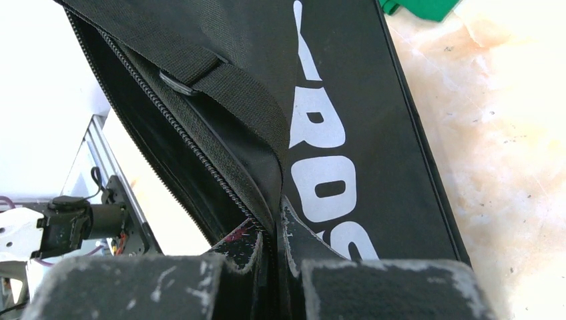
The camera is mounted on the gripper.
- Can you tell me whether point (543, 293) or point (446, 43) is closer to the camera?
- Point (543, 293).
- Is the separation between point (386, 133) and the camera under 50 centimetres? Return a boolean.
- True
- How far is point (425, 280) from point (446, 43) in centimetres? No need to be exact. Spell it out.
- Twenty-seven centimetres.
- Estimate the distance from the camera to point (425, 280). (Unit: centimetres) No need to be exact. Spell it out.
- Three centimetres.
- Depth estimate for point (275, 243), please. (Unit: centimetres) No need to be exact. Spell it out.
- Ten centimetres.
- Range to point (253, 43) in centimetres? No need to be exact. Spell it out.
- Thirteen centimetres.
- Is point (9, 108) more than 140 centimetres from where the picture was taken? Return a boolean.
- False
